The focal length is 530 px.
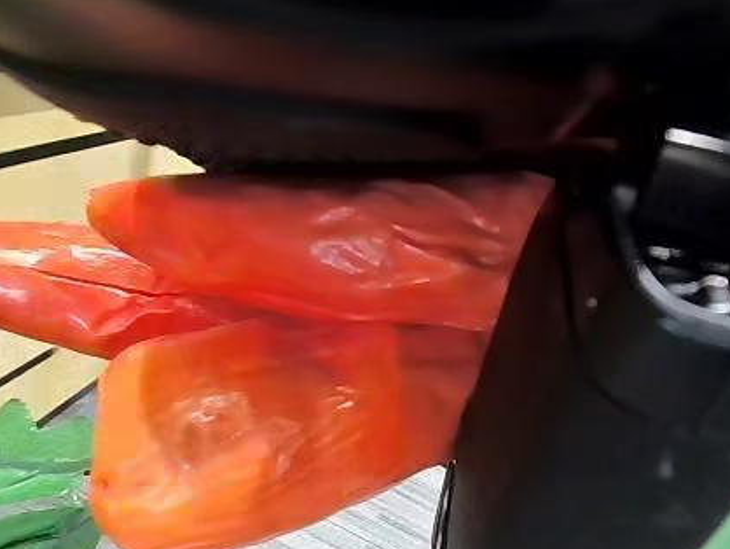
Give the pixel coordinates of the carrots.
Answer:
(294, 338)

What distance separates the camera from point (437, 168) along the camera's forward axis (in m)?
0.072

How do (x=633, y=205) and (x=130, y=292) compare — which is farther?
(x=130, y=292)

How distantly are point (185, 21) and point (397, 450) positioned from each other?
0.188 feet

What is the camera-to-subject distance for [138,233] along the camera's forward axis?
0.084 m

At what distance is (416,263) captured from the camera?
73 mm

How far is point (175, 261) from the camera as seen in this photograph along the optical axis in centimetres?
8.2

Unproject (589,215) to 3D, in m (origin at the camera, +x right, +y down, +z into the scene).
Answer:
(0.024, -0.006, 0.055)

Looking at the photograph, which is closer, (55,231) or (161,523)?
(161,523)

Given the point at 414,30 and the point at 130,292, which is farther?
the point at 130,292

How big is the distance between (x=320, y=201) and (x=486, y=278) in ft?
0.082

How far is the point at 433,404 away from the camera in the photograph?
7.6 cm

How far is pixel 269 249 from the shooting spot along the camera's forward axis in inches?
3.01

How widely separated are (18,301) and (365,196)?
0.064 m

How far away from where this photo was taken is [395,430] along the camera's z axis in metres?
0.076

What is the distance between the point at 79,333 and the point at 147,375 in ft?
0.079

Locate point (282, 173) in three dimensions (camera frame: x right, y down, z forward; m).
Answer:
(-0.011, -0.014, 0.077)

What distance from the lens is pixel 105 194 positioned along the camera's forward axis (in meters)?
0.088
